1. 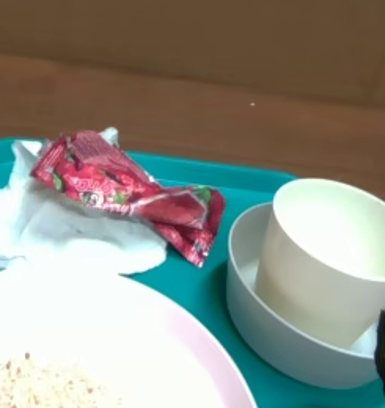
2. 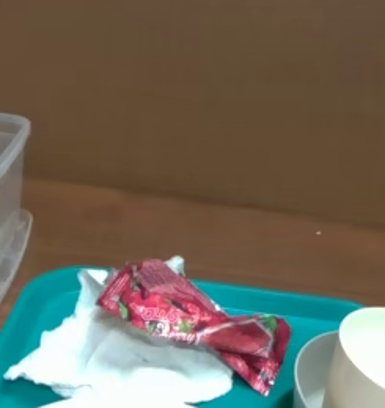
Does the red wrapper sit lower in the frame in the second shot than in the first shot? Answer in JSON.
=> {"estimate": "yes"}
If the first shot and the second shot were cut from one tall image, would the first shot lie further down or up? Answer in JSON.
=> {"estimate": "down"}
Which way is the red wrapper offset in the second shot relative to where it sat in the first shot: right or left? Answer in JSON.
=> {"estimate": "right"}
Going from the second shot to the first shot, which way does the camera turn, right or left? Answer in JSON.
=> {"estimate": "right"}
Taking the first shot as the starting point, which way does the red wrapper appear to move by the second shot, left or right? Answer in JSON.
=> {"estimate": "right"}
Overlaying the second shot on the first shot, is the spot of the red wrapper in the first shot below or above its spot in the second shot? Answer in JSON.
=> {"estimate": "above"}
